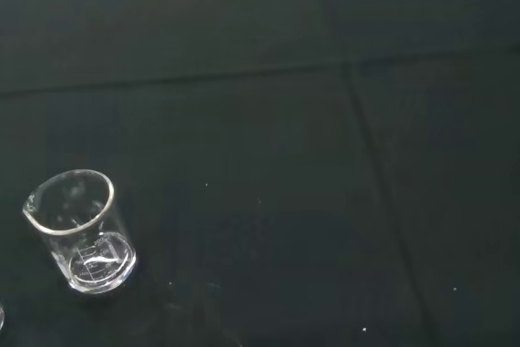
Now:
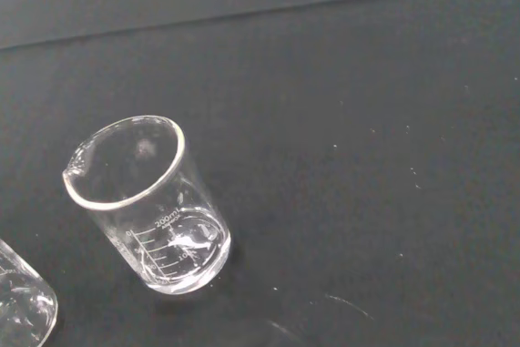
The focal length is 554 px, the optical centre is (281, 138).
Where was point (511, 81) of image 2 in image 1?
[321, 138]
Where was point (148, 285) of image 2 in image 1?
[76, 288]
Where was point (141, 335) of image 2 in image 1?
[74, 323]
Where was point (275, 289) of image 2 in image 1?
[170, 283]
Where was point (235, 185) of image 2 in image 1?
[134, 214]
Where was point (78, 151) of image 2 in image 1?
[31, 195]
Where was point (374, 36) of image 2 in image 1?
[231, 102]
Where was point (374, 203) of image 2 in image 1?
[235, 222]
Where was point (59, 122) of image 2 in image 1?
out of view
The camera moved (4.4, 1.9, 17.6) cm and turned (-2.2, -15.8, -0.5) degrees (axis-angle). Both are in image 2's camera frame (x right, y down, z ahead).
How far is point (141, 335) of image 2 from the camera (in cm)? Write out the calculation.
Same point in image 1: (74, 323)
Lens distortion: small
Without the rotation = (74, 323) rotated by (2.2, 15.8, 0.5) degrees = (236, 288)
Parallax in x = 236 - 141 = 95 px
Pixels from centre = 236 - 281 = -45 px
Depth = (focal length * move right - pixels from centre * move ahead) / parallax = (554 * 4.4 - (-45) * 17.6) / 95 = (2437.6 - (-792)) / 95 = 3229.6 / 95 = 34.0 cm
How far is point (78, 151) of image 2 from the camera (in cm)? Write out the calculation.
Same point in image 1: (31, 195)
Lens distortion: small
Without the rotation = (31, 195) rotated by (2.2, 15.8, 0.5) degrees = (198, 168)
Parallax in x = 198 - 78 = 120 px
Pixels from centre = 198 - 281 = -83 px
Depth = (focal length * move right - pixels from centre * move ahead) / parallax = (554 * 4.4 - (-83) * 17.6) / 120 = (2437.6 - (-1460.8)) / 120 = 3898.4 / 120 = 32.5 cm
